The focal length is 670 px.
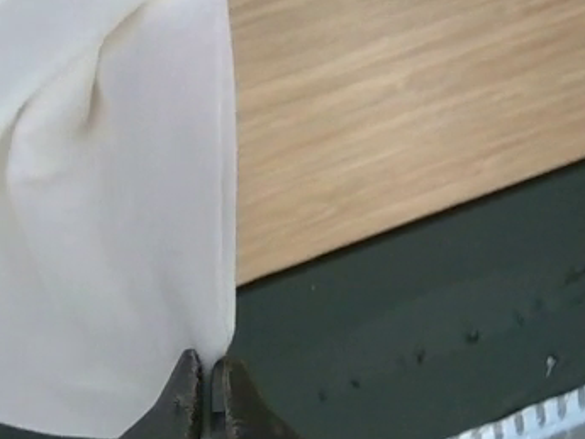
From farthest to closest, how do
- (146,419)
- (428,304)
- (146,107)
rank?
1. (428,304)
2. (146,107)
3. (146,419)

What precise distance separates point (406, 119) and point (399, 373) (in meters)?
0.109

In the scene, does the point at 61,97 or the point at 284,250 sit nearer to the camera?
the point at 61,97

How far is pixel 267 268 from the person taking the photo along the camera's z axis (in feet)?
0.888

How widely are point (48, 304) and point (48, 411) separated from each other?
44 millimetres

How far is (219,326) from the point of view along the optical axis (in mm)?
160

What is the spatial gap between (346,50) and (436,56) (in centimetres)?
3.6

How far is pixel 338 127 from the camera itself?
0.265m

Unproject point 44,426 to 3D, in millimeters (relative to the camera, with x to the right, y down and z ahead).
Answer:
(-95, 80, 243)

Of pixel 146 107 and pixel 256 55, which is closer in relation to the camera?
pixel 146 107

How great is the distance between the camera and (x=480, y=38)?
27.2cm

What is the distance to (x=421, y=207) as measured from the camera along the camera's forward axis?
0.283m

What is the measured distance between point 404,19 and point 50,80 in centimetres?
13.2

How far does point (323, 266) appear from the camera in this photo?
275 millimetres

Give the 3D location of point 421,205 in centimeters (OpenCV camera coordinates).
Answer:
(5.2, -0.5, 28.3)

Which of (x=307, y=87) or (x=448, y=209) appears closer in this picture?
(x=307, y=87)

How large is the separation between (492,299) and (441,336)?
0.027 m

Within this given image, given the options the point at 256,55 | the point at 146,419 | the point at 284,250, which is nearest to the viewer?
the point at 146,419

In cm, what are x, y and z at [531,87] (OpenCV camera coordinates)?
(9.5, -5.2, 28.3)

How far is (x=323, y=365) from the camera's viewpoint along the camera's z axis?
0.284 m

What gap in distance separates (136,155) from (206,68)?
35 millimetres

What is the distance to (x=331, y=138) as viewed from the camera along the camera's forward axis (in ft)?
0.870

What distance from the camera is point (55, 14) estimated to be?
21.6 centimetres
